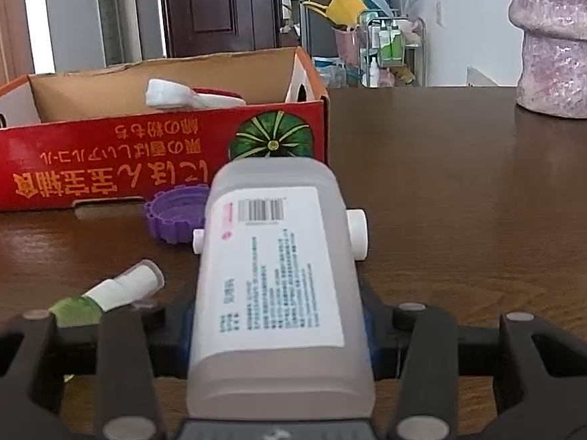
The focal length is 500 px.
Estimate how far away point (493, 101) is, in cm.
56.6
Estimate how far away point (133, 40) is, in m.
3.97
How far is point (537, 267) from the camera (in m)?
0.26
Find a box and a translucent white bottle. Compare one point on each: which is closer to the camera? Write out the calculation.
Box: at (70, 139), depth: about 33.2 cm
Translucent white bottle: at (278, 339), depth: about 9.0 cm
Depths: 9.0 < 33.2
Closer: translucent white bottle
